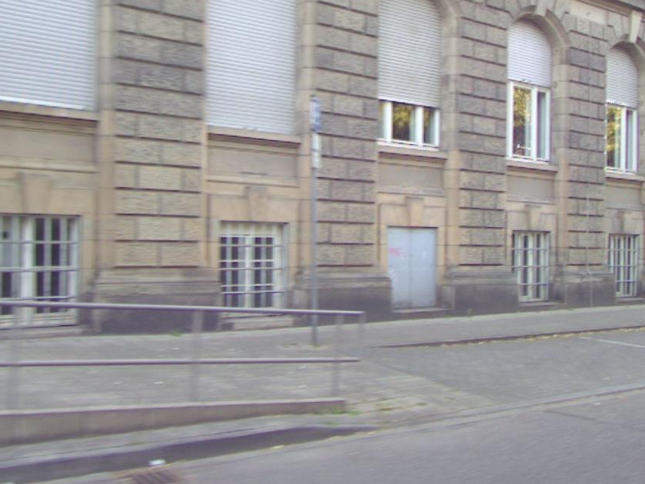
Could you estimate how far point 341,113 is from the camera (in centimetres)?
1266

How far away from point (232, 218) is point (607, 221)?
10.2 meters

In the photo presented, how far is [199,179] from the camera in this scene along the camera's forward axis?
1109cm

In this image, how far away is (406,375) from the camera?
832 centimetres

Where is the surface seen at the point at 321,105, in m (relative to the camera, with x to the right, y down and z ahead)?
(-0.04, -2.16, 12.42)

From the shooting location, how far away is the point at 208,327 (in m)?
10.8

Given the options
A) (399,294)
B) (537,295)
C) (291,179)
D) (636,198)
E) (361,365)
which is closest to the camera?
(361,365)

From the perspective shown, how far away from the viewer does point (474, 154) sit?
48.6 ft

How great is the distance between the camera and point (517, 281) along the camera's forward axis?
1619cm

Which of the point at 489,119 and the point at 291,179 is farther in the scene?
the point at 489,119

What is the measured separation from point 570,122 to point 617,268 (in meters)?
3.97

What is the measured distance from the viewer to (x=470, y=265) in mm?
14815

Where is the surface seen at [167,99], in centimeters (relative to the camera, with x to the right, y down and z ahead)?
(-221, -195, 1058)

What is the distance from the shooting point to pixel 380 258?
13503mm

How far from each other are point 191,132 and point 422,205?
5115 millimetres

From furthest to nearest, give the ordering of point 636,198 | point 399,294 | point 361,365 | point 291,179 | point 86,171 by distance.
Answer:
point 636,198
point 399,294
point 291,179
point 86,171
point 361,365

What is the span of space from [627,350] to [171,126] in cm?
704

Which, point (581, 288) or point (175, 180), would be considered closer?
point (175, 180)

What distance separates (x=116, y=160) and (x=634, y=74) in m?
14.0

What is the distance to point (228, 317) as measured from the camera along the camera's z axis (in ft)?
36.6

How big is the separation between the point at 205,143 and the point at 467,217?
573cm

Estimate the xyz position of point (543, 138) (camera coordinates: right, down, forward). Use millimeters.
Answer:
(4766, -2180, 16968)

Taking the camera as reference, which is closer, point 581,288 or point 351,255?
point 351,255
